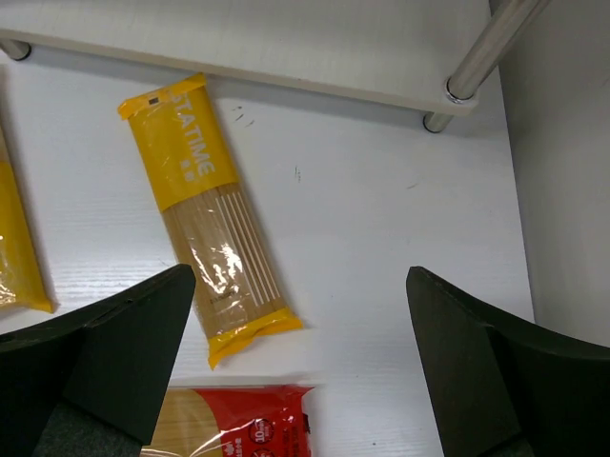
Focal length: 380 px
Q: Check: the slick yellow pack at pixel (212,223) nearer than 20 cm to camera? Answer in JSON.
A: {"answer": false}
Q: how far away is the surface at (343,430) from the camera in this shot
Use cm. Answer in JSON.
A: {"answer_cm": 34.2}
Q: Depth of the surface at (290,260) from the viewer? Use cm. Answer in JSON.
A: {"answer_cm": 37.1}
Q: distance camera the surface at (95,226)
Use cm. Answer in JSON.
A: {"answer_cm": 37.0}
